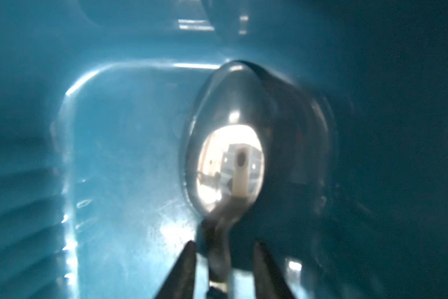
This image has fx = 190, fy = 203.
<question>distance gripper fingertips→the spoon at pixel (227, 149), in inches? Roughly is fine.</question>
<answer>about 2 inches</answer>
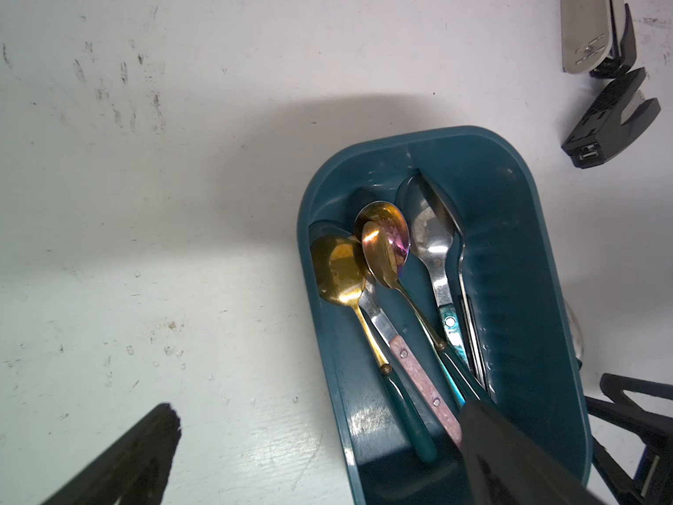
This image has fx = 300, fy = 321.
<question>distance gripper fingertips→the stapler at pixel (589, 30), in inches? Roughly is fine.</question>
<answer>about 16 inches</answer>
